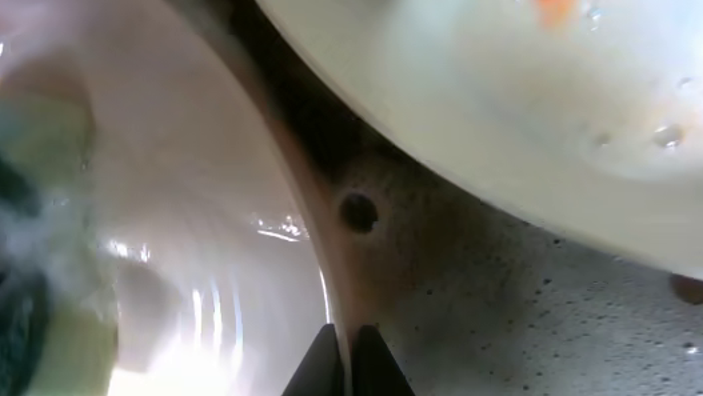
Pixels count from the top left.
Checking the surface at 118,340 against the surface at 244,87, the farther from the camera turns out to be the surface at 118,340.
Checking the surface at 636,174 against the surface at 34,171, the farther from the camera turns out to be the surface at 34,171.
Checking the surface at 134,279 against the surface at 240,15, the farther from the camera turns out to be the surface at 134,279.
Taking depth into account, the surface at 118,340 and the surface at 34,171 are 55 millimetres apart.
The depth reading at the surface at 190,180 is 116 millimetres.
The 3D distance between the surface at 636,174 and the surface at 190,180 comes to 101 millimetres.
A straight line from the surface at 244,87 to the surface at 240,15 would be 17 millimetres long.
